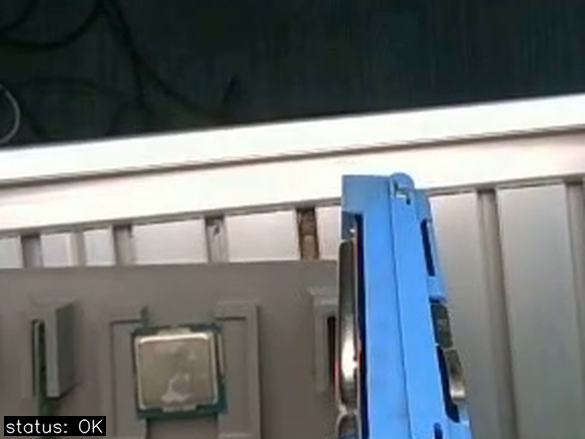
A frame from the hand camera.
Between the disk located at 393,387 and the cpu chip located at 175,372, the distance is 20cm.
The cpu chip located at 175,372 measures 4cm across.
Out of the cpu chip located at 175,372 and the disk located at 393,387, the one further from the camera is the cpu chip.
